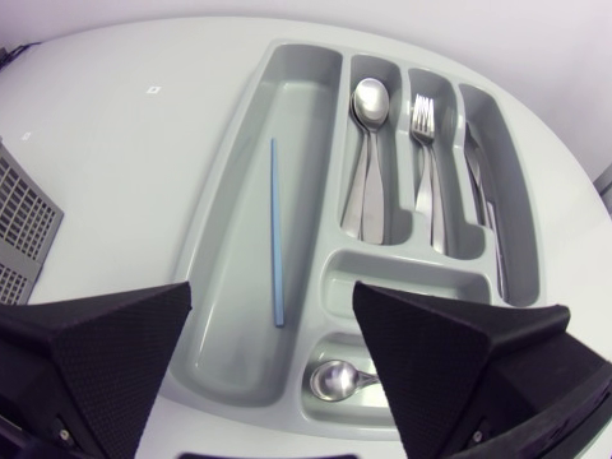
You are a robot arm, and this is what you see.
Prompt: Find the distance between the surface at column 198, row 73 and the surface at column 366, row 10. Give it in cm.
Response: about 32.6 centimeters

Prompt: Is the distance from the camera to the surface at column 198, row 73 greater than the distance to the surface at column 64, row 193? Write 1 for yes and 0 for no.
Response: 1

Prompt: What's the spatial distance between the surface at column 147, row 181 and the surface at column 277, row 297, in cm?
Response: about 16.8 centimeters

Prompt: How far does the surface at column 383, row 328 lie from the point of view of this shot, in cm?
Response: about 8.6 centimeters

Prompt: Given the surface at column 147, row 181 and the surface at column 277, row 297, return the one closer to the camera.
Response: the surface at column 277, row 297

